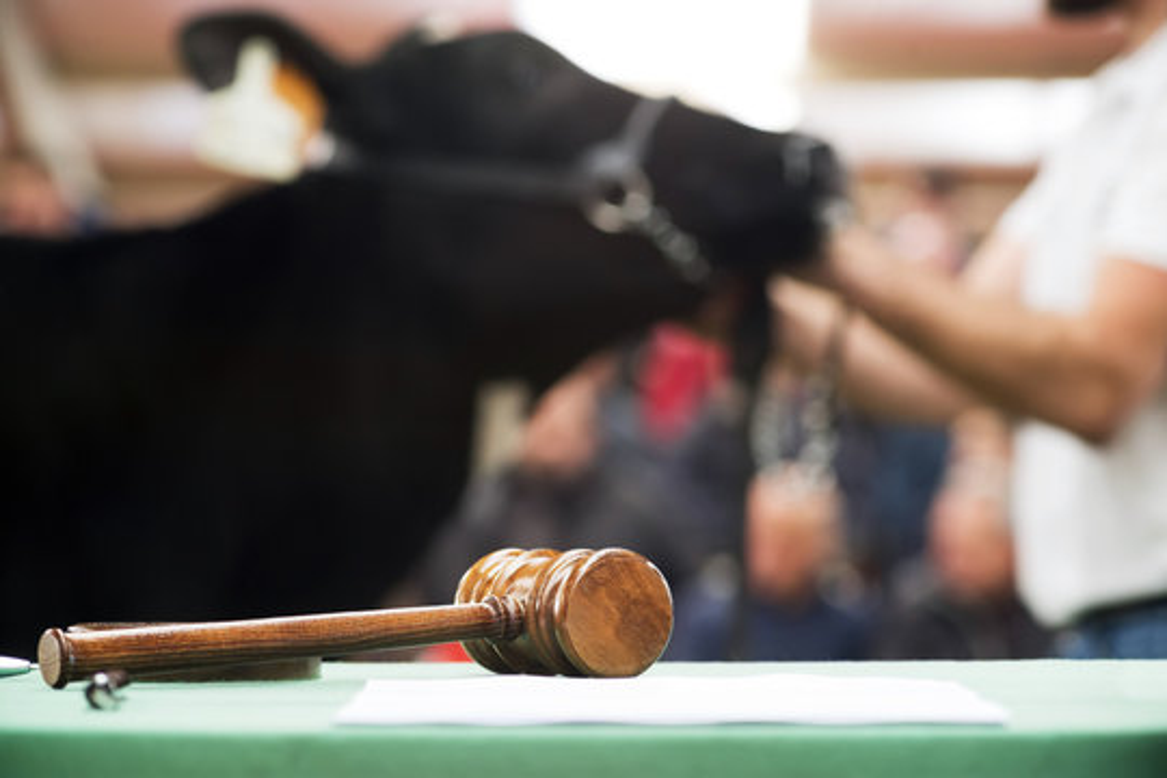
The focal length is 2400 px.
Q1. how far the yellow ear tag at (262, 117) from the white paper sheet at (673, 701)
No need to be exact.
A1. It comes to 3 ft.

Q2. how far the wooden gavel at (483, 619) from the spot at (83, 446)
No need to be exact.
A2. It comes to 2 ft.

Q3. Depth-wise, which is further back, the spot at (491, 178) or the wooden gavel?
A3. The spot at (491, 178), I'd say.

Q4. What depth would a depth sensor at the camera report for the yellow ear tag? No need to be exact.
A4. It's about 6 ft away.

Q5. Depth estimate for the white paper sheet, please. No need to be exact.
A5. It's roughly 3 ft from the lens.

